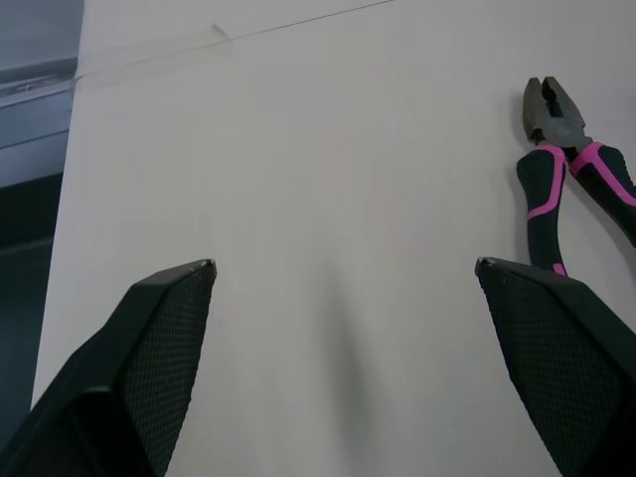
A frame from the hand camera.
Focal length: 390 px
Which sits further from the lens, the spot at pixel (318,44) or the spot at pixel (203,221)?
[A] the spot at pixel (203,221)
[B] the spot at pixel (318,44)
B
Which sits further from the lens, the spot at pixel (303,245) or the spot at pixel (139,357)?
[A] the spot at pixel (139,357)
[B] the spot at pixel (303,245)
B
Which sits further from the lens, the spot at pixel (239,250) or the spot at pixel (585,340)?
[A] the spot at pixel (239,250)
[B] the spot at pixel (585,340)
A
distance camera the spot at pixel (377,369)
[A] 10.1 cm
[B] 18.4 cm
B
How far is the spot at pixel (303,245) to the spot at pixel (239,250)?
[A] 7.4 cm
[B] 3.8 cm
B
